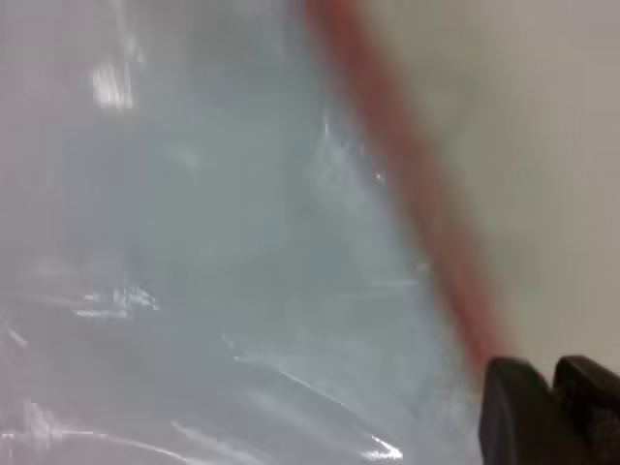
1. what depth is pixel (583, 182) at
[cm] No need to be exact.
26 cm.
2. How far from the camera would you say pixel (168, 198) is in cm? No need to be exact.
28 cm.
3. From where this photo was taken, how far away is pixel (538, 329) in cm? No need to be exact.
25 cm.
